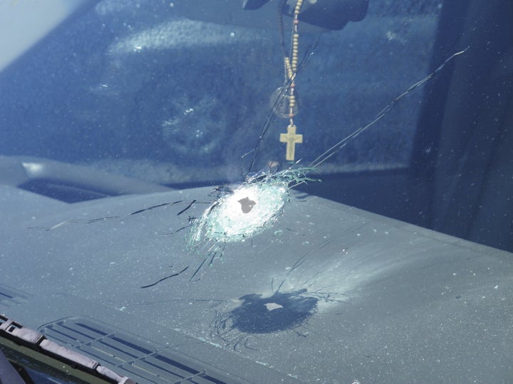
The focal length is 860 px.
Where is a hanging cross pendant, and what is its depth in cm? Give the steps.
Pixel: (291, 141)
Opposite edges: (290, 161), (291, 124)
Size in pixels = √((291 - 290)² + (161 - 124)²) = 37 px
Physical size ≈ 4.2 cm
Depth = focal length · physical size / size in pixels = 860 · 4.2 / 37 = 97.6 cm
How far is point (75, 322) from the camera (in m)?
0.973
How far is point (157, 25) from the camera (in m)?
1.003
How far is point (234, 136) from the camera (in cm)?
99.0
